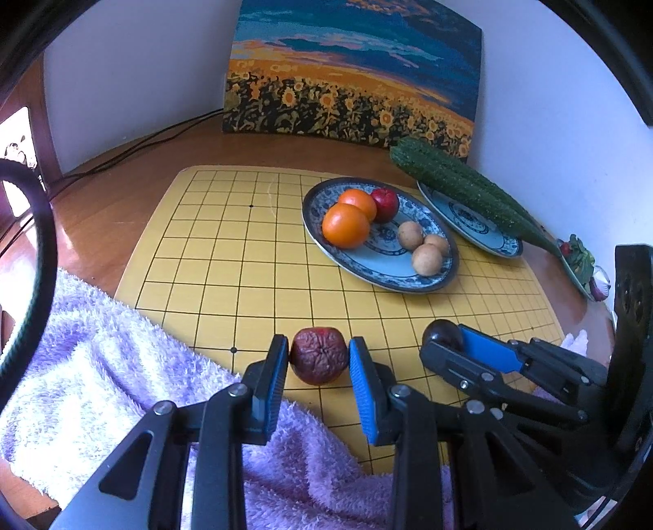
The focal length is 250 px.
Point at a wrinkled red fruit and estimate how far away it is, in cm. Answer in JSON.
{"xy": [318, 350], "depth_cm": 11.2}
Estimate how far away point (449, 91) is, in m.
0.339
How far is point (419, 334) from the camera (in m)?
0.163
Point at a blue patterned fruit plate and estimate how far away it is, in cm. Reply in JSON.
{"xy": [379, 262], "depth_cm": 19.3}
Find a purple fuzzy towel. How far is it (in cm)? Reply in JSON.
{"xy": [116, 378], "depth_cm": 9.4}
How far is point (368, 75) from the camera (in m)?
0.314
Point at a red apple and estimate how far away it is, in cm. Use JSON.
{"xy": [386, 199], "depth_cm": 20.8}
